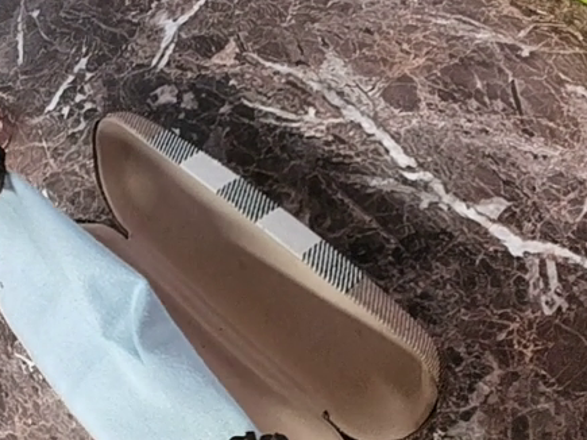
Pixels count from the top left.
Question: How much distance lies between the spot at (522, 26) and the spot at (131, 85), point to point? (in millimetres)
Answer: Close to 192mm.

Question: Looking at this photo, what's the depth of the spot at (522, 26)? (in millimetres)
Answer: I'd say 179mm.

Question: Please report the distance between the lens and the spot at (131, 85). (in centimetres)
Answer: Roughly 21.9cm.

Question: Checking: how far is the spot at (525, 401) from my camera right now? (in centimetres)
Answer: I'd estimate 14.8cm.

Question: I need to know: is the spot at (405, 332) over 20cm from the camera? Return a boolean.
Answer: false

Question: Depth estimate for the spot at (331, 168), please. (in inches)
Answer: About 7.3in from the camera.

